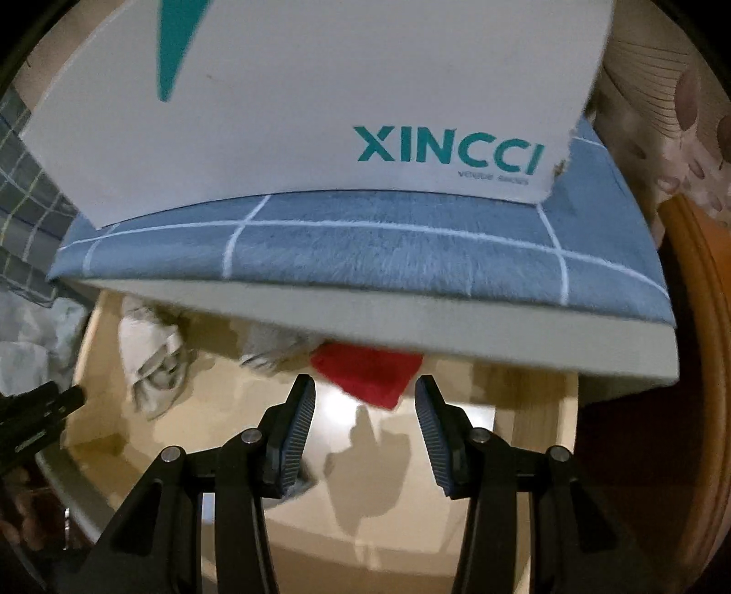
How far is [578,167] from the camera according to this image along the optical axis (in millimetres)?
117

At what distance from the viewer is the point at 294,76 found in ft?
0.206

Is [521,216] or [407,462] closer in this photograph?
[521,216]

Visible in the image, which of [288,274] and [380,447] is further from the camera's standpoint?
[380,447]

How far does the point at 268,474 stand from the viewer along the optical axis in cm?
6.1

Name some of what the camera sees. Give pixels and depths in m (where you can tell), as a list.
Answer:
- blue cloth (365,238): 0.097 m
- red underwear (370,370)

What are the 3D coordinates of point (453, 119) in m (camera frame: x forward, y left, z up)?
(0.073, -0.030, 0.062)

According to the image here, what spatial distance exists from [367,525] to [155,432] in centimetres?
22.0

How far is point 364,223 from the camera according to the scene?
3.93 inches

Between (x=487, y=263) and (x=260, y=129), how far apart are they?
0.094 metres

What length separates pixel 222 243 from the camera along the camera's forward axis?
10.1cm

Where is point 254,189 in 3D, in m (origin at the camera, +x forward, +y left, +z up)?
(0.112, 0.048, 0.054)

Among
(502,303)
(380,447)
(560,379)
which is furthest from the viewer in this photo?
(380,447)

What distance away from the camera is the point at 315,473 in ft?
0.629

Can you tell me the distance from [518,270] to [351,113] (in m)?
0.078

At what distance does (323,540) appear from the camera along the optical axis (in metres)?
0.167

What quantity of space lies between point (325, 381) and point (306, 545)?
0.476 feet

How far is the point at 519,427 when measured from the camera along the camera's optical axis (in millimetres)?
182
